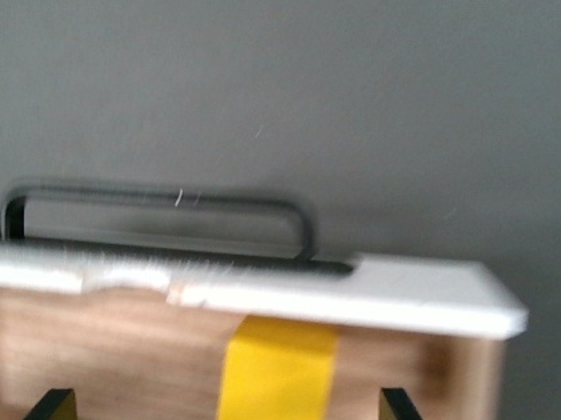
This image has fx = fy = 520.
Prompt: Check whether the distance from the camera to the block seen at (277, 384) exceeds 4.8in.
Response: Yes

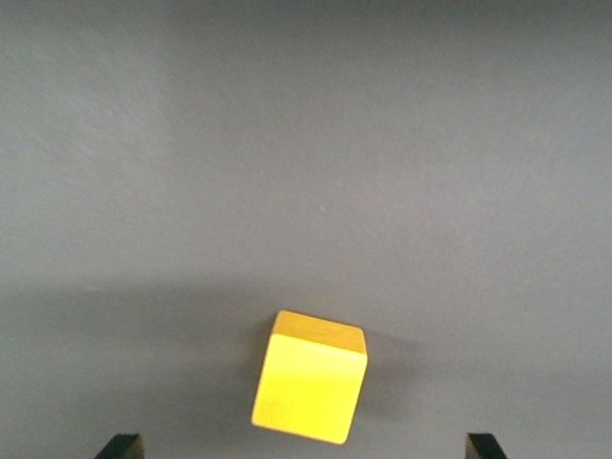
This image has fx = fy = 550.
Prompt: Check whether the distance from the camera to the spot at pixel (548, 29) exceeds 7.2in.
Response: Yes

